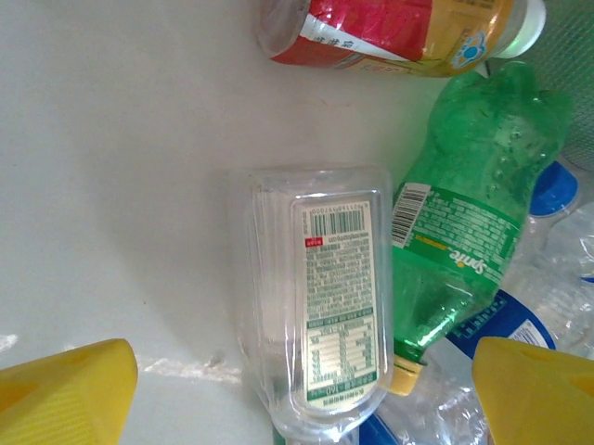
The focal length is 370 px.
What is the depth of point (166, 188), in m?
0.155
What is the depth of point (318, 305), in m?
0.123
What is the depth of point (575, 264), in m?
0.219
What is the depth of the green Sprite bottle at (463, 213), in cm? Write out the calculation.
Physical span ≈ 5.7 cm
Endpoints: (399, 186), (519, 238)
Span in the image = √((519 − 399)² + (238 − 186)²) = 131 px
Distance from the camera = focal length × physical span ÷ span in the image = 370 × 5.7 ÷ 131 = 16.1 cm
